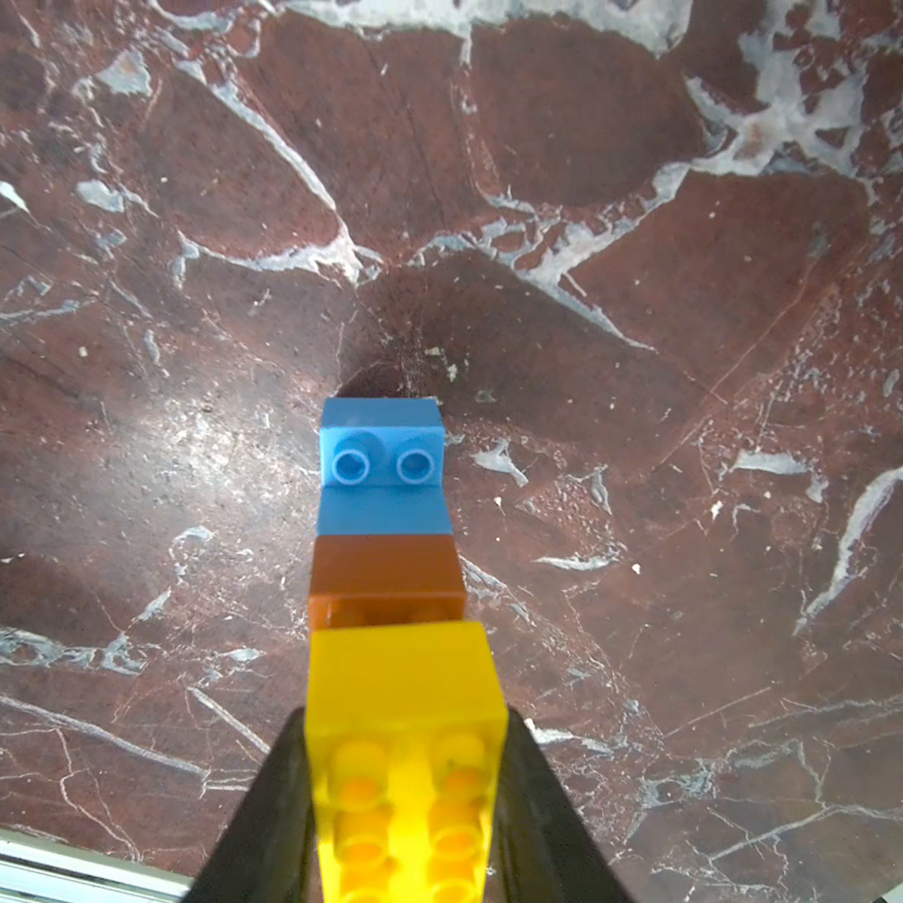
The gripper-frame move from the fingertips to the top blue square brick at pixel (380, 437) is 0.006 metres left, 0.033 metres up and 0.052 metres forward.
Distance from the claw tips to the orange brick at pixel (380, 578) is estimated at 0.027 metres.
